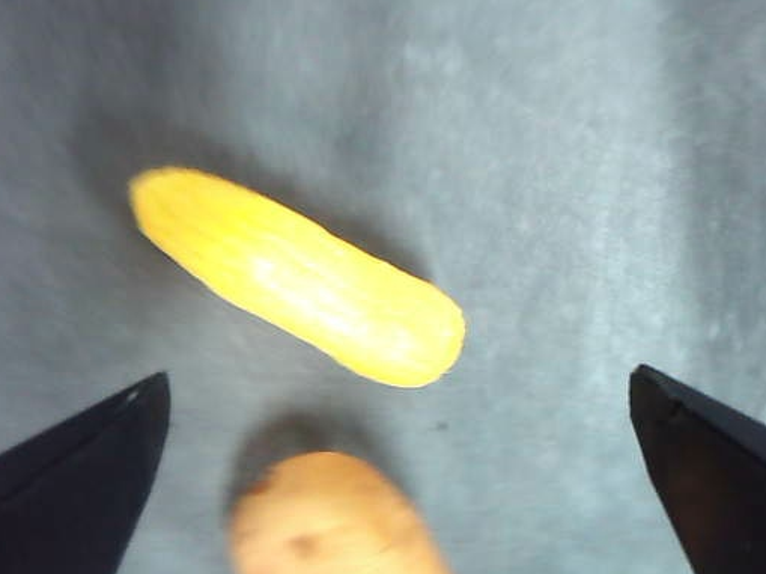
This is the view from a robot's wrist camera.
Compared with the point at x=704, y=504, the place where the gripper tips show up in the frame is higher.
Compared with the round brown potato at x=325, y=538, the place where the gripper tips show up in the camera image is higher.
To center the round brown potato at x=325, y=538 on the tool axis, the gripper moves 0.025 m left and 0.094 m down.
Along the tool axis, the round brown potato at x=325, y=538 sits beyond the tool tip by 0.062 m.
